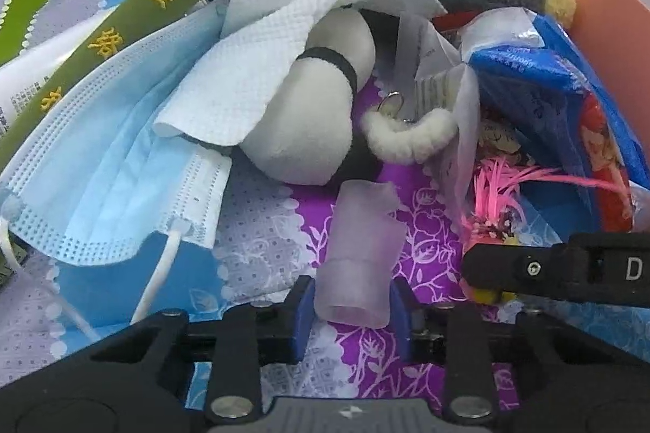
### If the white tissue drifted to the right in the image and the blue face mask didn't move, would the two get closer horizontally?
No

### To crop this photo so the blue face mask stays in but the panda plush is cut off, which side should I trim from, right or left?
Right

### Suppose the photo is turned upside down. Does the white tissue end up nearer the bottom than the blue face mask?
Yes

